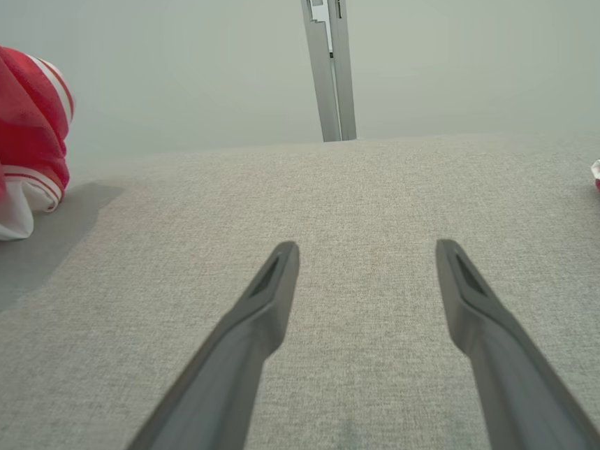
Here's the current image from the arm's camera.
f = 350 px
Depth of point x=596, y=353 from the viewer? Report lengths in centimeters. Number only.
14.7
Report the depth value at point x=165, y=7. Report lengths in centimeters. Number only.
60.3
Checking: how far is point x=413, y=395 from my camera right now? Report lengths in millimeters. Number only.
153
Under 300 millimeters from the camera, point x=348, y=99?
No.
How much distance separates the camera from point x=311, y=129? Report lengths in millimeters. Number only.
687
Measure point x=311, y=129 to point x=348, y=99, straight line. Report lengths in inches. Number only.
3.8
